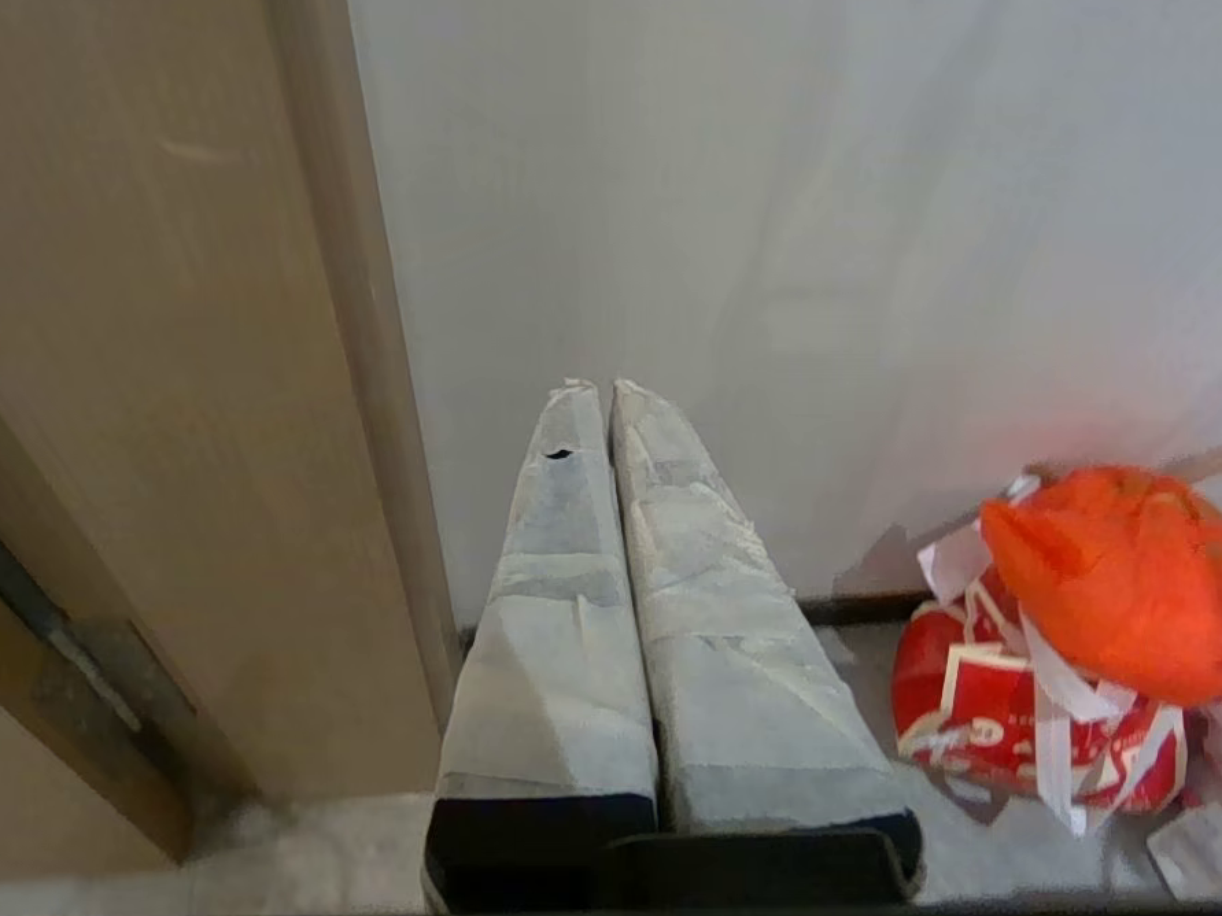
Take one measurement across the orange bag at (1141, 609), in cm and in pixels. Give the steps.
Physical size ≈ 19.4 cm
Edges: (1090, 467), (1176, 703)
Size in pixels = √((1176 − 1090)² + (703 − 467)²) = 251 px
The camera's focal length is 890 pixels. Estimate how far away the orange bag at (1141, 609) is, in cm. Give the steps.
Depth = focal length × physical size ÷ size in pixels = 890 × 19.4 ÷ 251 = 68.8 cm
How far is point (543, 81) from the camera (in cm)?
49.2
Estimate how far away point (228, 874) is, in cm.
82.0
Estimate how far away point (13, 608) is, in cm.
55.9
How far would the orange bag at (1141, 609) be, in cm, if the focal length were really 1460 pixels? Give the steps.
Depth = focal length × physical size ÷ size in pixels = 1460 × 19.4 ÷ 251 = 112.8 cm
